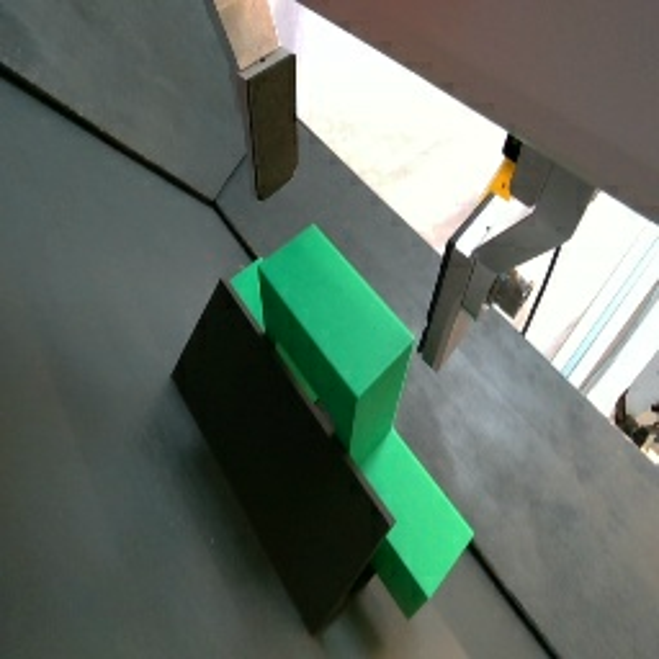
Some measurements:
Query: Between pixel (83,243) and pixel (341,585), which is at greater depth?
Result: pixel (83,243)
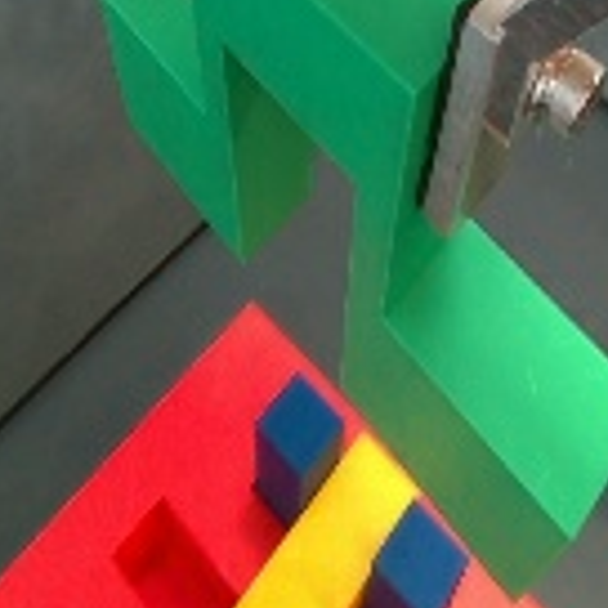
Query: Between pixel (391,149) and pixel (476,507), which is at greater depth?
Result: pixel (476,507)
